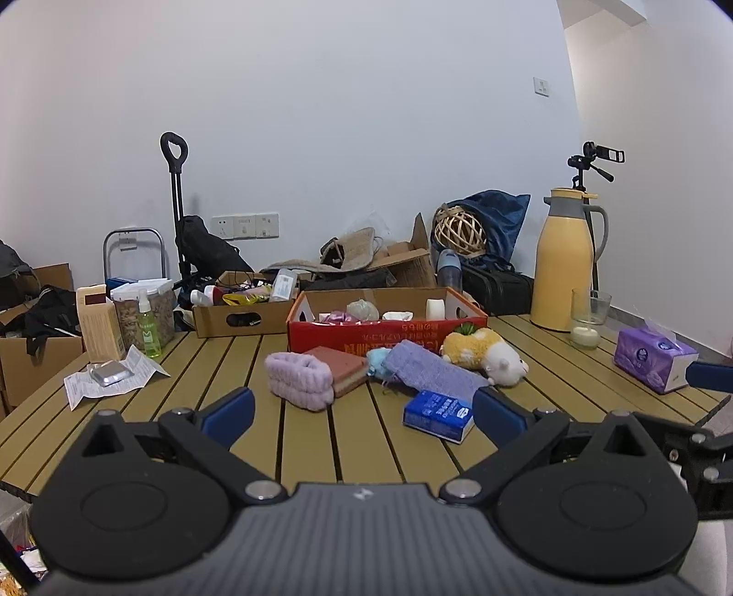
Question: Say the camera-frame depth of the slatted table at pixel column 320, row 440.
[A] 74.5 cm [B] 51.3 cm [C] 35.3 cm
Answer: C

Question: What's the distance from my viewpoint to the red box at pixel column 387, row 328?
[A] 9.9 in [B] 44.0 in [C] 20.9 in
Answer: C

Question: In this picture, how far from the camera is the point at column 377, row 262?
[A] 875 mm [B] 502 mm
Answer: A

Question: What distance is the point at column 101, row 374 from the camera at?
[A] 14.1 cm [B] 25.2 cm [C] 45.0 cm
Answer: C

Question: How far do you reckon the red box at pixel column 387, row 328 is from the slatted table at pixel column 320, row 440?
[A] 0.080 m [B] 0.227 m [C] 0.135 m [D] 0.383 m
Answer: B

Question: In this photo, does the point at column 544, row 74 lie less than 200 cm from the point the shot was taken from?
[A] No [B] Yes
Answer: B

